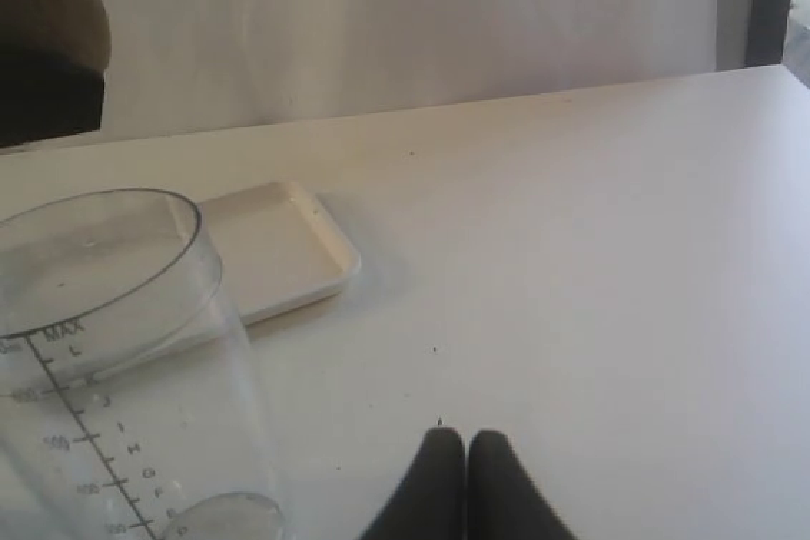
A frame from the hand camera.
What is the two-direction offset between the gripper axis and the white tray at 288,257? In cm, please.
11.9 cm left; 6.8 cm down.
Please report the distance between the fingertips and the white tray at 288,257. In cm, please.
Approximately 41.7 cm.
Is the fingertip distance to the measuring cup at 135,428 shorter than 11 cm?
Nope.
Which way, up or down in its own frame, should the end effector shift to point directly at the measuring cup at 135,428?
Down.
